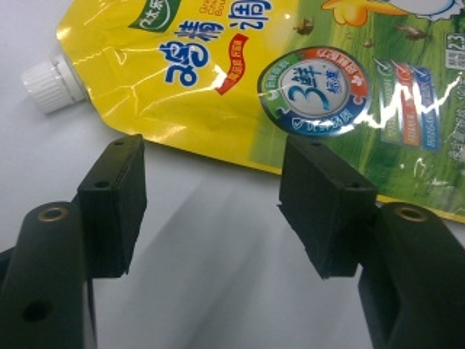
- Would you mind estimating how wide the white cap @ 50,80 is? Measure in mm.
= 20
